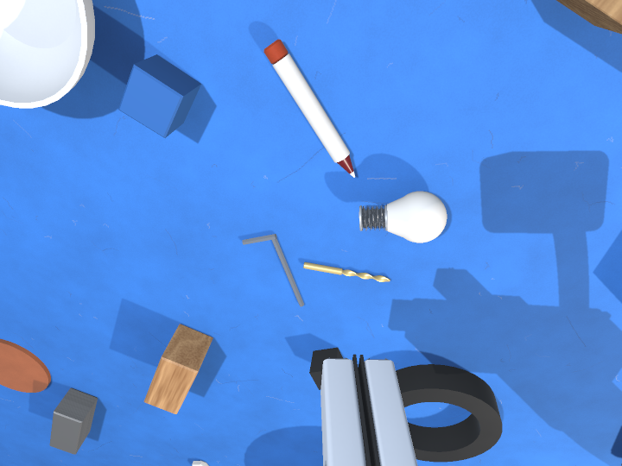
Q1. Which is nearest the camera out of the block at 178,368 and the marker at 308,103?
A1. It's the marker.

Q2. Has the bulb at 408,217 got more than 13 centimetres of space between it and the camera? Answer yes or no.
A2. Yes

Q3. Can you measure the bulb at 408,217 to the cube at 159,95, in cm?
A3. Roughly 15.4 centimetres.

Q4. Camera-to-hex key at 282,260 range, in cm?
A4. It's 30.0 centimetres away.

